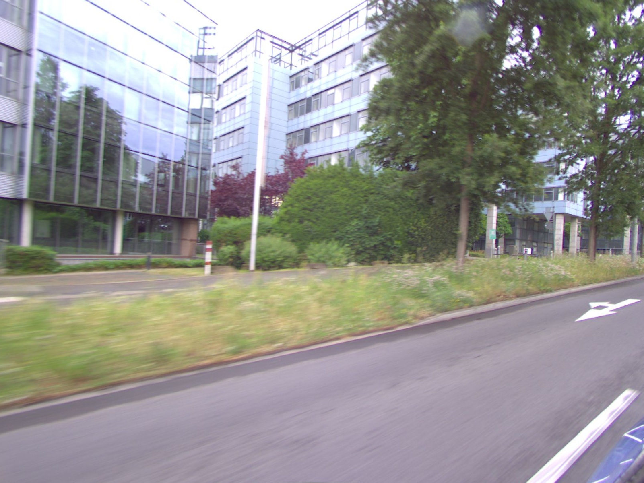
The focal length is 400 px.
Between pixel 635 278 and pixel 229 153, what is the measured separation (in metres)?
41.2

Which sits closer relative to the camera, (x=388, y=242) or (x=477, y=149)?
(x=477, y=149)

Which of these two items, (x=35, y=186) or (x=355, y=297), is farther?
(x=35, y=186)

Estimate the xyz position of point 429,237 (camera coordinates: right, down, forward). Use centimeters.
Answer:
(537, -18, 2008)

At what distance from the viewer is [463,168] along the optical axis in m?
10.5

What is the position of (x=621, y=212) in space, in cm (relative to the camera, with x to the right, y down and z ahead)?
(1305, -120, 1762)

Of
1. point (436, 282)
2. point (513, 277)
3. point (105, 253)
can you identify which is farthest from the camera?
point (105, 253)

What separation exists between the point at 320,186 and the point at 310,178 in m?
0.76

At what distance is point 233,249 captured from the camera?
17.7 meters

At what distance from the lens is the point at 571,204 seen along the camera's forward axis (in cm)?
5152

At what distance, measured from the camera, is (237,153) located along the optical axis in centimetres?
4669

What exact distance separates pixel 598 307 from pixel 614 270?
30.5 feet

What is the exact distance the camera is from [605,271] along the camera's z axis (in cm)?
1674

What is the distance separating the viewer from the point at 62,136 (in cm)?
2252

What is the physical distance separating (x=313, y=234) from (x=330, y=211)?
1.20 m

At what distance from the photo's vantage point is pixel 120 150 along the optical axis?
23.8 meters

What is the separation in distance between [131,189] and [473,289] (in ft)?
71.2

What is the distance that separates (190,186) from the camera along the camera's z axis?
29.2 metres

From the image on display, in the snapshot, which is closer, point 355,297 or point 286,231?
point 355,297

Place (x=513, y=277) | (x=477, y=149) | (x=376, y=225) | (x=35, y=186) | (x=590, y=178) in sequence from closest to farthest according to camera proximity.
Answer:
(x=477, y=149)
(x=513, y=277)
(x=376, y=225)
(x=35, y=186)
(x=590, y=178)

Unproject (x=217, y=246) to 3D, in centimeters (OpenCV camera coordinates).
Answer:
(-552, 26, 2095)

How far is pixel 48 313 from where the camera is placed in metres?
5.56

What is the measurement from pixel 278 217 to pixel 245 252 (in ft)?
15.6
